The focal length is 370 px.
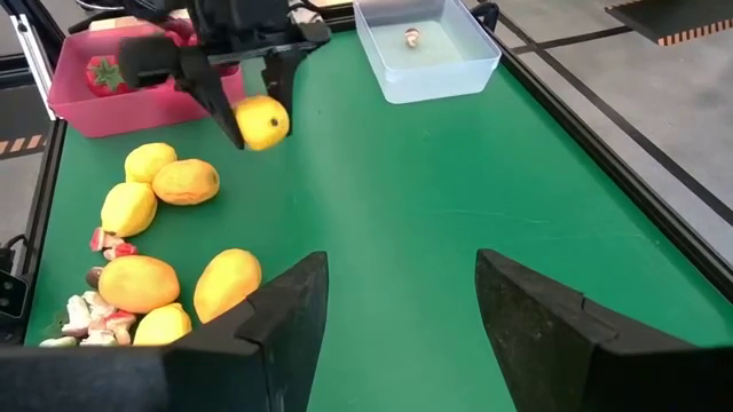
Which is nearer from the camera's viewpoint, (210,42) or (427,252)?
(210,42)

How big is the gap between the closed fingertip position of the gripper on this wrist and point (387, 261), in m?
0.339

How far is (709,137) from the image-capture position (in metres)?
1.934

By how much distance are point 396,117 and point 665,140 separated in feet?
6.617

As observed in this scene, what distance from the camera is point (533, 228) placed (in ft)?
1.561

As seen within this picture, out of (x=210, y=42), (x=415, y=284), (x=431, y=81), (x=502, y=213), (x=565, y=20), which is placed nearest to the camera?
(x=210, y=42)

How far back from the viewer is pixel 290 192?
0.501m

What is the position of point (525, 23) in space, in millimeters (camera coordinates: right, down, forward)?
(1137, -1287, 2636)

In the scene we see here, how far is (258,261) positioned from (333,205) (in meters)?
0.118

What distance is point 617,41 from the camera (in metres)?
2.499

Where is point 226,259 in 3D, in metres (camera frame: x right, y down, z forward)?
(-0.141, 0.055, 0.382)

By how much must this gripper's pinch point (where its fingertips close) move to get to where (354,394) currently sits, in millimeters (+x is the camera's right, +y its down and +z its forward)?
(-20, 163, 251)

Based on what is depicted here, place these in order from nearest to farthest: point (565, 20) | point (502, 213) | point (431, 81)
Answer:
point (502, 213), point (431, 81), point (565, 20)

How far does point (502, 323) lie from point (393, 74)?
0.522 m

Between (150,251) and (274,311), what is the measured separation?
1.461 feet

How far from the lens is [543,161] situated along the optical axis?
0.544 m

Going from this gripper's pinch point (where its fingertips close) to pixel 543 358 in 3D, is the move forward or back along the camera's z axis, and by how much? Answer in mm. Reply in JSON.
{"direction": "back", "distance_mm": 36}

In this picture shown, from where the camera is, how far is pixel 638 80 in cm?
223.7

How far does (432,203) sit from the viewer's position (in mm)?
496

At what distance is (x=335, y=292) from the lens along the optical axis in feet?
1.376

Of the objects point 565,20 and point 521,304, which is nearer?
point 521,304

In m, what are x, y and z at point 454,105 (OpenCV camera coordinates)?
(0.147, -0.163, 0.615)

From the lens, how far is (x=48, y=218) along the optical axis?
18.57 inches

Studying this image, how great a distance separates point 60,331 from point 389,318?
344 mm

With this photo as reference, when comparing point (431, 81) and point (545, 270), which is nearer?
point (545, 270)

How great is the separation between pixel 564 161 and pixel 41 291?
68.1cm

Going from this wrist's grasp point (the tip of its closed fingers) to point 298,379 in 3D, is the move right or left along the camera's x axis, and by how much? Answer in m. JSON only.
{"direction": "left", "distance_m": 0.025}
